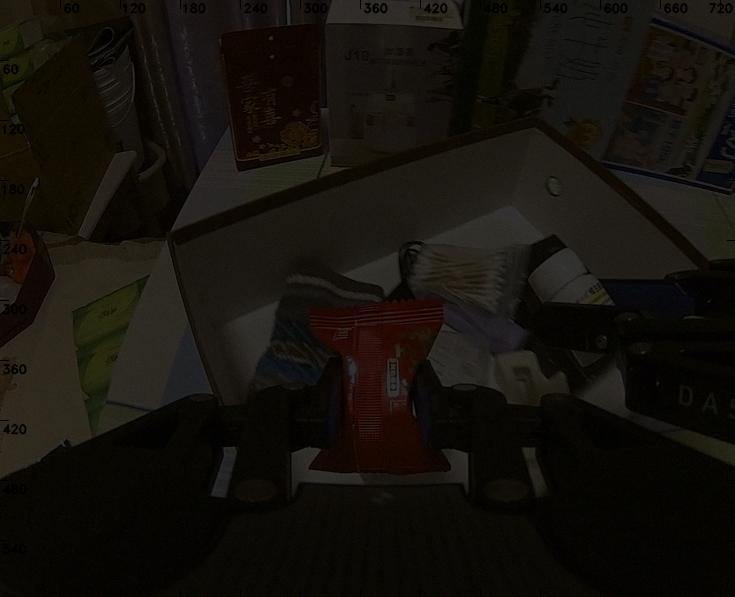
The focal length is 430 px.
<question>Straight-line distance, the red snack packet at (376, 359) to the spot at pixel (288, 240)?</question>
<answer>200 millimetres.</answer>
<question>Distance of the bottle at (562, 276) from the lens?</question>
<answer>165 millimetres.</answer>
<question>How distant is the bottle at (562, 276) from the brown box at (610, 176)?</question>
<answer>216 millimetres.</answer>
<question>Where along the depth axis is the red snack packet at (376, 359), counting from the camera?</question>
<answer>143 millimetres.</answer>
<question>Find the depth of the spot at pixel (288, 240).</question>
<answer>321 millimetres.</answer>
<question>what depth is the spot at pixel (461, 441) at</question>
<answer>99 millimetres.</answer>
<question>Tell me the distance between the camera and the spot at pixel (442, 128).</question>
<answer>440 millimetres.</answer>
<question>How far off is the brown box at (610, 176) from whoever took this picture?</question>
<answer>312 millimetres.</answer>
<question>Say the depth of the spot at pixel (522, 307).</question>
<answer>328 millimetres.</answer>
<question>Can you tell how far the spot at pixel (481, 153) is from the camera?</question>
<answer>357 millimetres.</answer>
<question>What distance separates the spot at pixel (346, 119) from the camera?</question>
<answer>434 millimetres.</answer>
